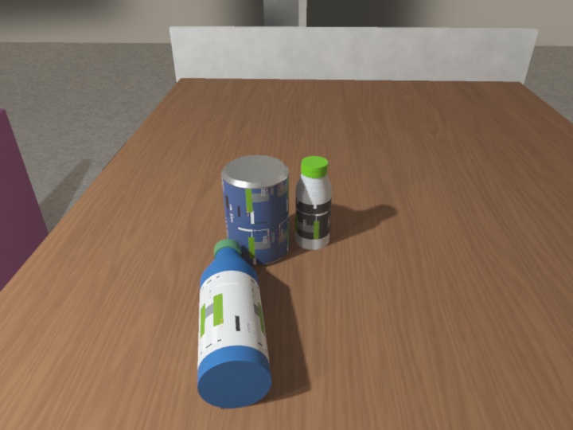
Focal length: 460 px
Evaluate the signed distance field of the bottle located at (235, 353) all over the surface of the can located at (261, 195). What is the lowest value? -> roughly 0.5 cm
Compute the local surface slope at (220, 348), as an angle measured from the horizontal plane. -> roughly 18 degrees
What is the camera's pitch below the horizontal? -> roughly 33 degrees
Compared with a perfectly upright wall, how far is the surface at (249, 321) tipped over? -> roughly 56 degrees
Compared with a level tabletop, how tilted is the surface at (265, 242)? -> roughly 90 degrees
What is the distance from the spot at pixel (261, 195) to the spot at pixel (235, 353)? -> roughly 17.8 cm
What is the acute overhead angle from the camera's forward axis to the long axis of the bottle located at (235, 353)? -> roughly 8 degrees
